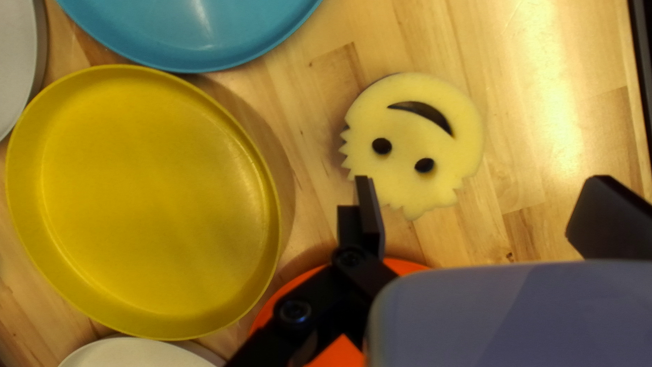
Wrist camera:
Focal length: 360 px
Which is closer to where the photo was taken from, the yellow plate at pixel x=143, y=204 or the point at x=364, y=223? the point at x=364, y=223
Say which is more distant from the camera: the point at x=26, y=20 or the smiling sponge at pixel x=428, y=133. the point at x=26, y=20
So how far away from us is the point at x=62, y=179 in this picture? about 33.6 cm
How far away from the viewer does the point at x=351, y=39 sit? about 27.7 cm
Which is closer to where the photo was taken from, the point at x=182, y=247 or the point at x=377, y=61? the point at x=377, y=61
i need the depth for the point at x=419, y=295 about 7.4 cm
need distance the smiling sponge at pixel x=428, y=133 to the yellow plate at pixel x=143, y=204 about 25.9 cm
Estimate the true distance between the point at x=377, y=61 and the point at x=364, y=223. about 20.1 cm
